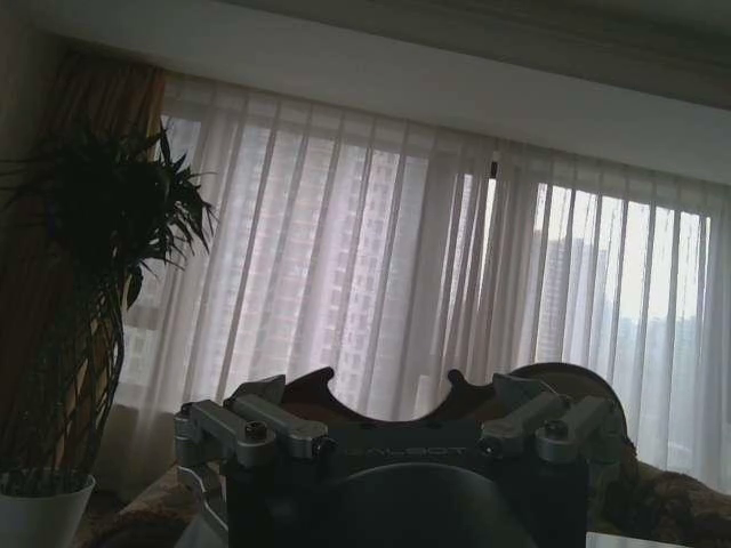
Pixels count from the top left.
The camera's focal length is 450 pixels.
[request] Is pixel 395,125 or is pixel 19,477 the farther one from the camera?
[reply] Pixel 395,125.
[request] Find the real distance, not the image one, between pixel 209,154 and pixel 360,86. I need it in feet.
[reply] About 3.2 feet.
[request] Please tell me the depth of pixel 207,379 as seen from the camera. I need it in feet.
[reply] About 7.9 feet.
